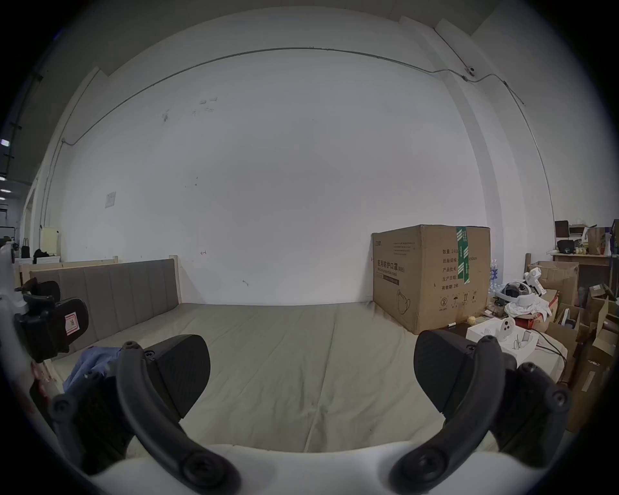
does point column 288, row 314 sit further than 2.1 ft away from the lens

Yes

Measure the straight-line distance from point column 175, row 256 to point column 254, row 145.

3.5 ft

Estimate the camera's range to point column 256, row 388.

1.4 ft

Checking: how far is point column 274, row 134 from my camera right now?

4.2 ft

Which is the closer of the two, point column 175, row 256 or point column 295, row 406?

Point column 295, row 406

